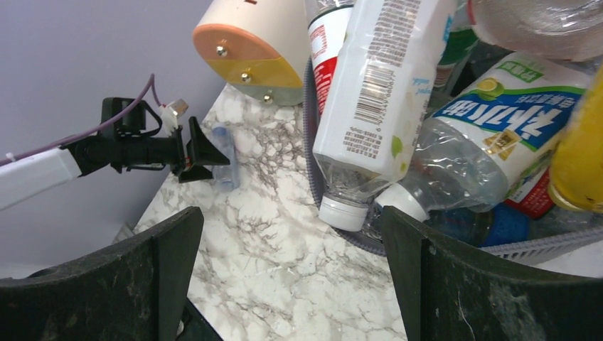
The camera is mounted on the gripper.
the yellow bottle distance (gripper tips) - 13 cm
